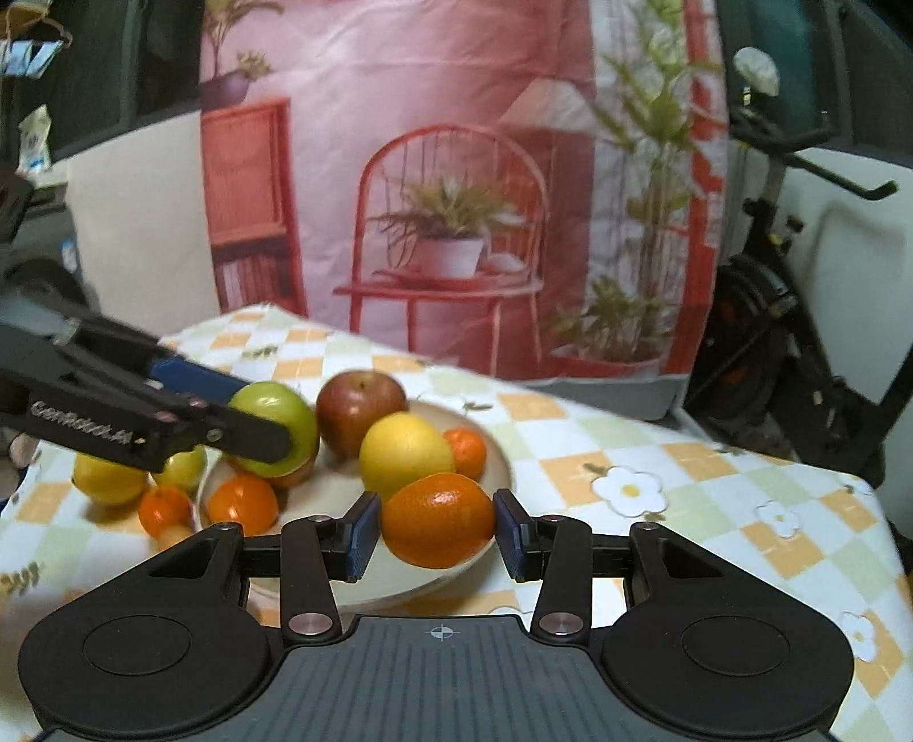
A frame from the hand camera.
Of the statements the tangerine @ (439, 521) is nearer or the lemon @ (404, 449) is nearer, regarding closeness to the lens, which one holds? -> the tangerine is nearer
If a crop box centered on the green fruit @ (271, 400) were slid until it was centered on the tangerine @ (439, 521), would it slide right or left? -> right
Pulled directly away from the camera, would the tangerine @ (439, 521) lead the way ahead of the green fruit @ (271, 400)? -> no
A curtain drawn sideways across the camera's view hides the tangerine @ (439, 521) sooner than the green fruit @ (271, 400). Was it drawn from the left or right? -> right
